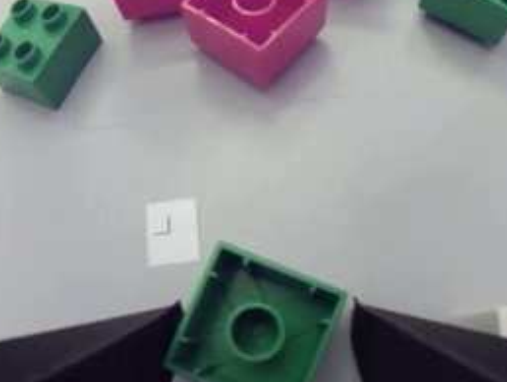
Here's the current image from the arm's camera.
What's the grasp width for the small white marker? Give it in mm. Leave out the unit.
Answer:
15
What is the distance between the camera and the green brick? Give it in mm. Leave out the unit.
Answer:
96
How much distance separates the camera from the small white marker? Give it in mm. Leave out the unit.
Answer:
125
